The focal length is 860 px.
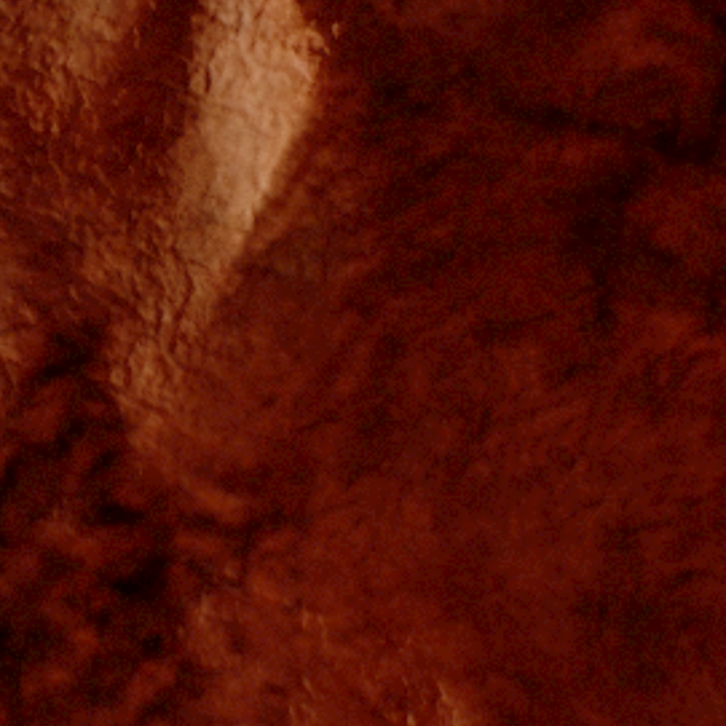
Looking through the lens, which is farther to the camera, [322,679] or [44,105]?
[322,679]

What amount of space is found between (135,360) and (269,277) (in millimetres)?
658

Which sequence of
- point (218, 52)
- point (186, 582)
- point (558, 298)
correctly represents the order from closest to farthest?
point (218, 52) < point (558, 298) < point (186, 582)

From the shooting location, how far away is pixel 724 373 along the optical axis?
361 centimetres

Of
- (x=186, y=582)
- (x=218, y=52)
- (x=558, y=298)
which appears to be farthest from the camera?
(x=186, y=582)

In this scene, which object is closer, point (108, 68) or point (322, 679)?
point (108, 68)

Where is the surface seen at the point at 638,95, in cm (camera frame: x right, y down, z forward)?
(98, -99, 327)

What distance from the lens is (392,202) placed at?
328 centimetres

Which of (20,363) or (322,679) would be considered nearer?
(20,363)

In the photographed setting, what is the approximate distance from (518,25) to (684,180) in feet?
2.69

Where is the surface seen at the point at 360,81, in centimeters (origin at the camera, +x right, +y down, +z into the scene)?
(-1, -106, 316)

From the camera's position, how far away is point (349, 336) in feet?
11.2

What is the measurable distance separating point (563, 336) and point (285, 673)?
174 cm

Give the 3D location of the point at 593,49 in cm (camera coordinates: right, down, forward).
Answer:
(82, -115, 320)

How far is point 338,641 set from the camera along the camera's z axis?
12.4 ft

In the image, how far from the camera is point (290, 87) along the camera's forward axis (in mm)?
3166

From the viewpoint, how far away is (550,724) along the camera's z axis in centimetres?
390

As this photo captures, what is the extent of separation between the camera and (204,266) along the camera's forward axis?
10.9ft

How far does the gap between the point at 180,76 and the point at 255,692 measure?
2.49 m

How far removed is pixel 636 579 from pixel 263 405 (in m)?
1.58

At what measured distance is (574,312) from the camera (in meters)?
3.45

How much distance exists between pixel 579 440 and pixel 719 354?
0.59m

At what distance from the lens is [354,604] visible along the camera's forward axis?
3772mm
